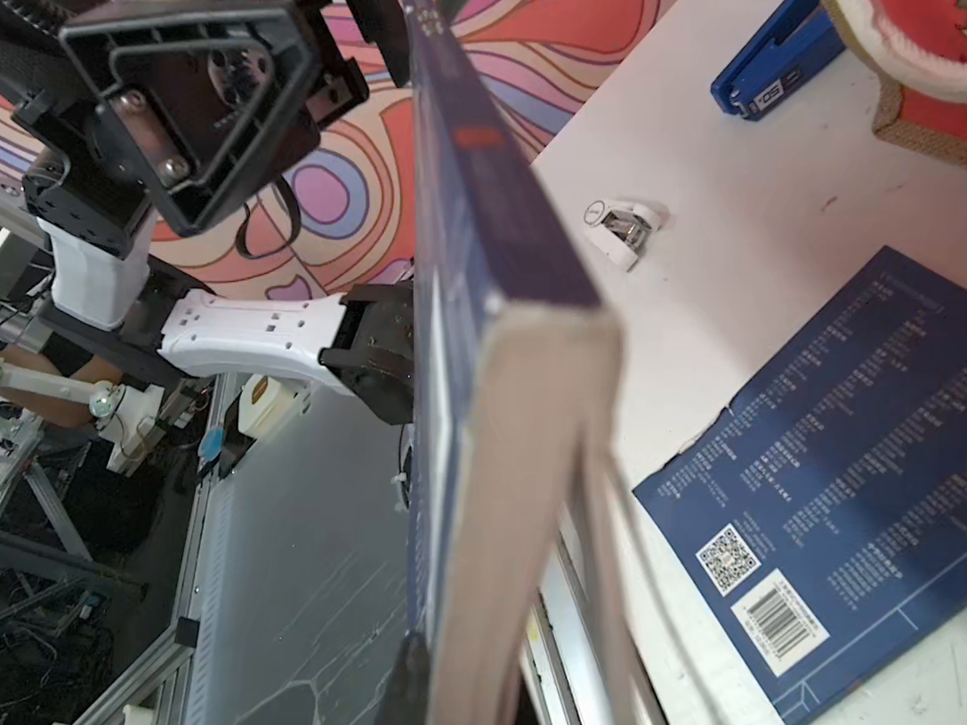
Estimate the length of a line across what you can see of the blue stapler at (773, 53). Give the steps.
True size ≈ 5.1 cm
Endpoints: (753, 35), (807, 83)
Apparent size = sqrt((807 - 753)^2 + (83 - 35)^2) = 72 px
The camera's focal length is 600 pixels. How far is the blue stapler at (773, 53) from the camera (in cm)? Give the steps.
Distance from the camera = focal length * true size / apparent size = 600 * 5.1 / 72 = 42.5 cm
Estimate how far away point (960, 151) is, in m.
0.328
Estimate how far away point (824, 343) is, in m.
0.331
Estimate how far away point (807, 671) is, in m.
0.269
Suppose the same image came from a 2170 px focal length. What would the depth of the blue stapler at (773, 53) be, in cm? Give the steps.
Distance from the camera = focal length * true size / apparent size = 2170 * 5.1 / 72 = 153.7 cm
